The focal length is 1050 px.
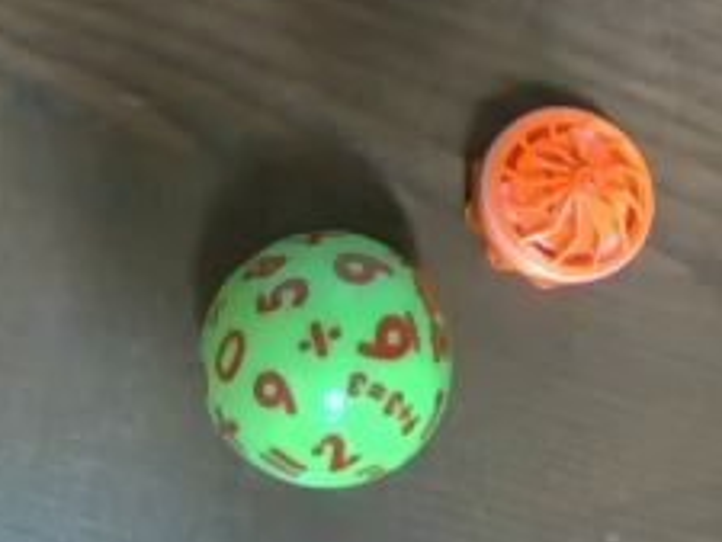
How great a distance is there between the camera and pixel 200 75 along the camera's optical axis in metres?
0.32

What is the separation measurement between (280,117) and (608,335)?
0.398 ft

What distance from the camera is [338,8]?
33.1 centimetres

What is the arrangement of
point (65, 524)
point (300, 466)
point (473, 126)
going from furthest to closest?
1. point (473, 126)
2. point (65, 524)
3. point (300, 466)

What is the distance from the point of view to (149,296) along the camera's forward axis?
1.000ft

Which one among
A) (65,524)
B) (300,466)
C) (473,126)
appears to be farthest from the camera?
(473,126)

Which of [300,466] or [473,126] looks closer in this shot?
[300,466]

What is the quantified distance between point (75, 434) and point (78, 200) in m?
0.07

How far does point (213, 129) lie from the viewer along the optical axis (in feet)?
1.04

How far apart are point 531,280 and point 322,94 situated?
0.09 metres

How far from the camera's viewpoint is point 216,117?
31.7 cm

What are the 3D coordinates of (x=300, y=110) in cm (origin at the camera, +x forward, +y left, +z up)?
(32.3, 2.0, 5.0)

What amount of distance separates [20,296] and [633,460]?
0.19 m

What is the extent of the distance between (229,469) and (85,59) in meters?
0.13

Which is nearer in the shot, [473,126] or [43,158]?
[43,158]

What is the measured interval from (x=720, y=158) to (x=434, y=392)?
0.490ft

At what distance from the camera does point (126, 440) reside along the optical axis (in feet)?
0.98

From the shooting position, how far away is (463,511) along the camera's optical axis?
316mm

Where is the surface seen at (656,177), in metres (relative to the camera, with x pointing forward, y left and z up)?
(0.346, -0.093, 0.031)

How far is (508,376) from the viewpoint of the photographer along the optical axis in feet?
1.07

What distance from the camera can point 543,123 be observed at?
31.4 cm

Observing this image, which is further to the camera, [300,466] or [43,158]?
[43,158]

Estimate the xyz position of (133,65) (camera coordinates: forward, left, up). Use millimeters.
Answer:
(314, 71, 64)
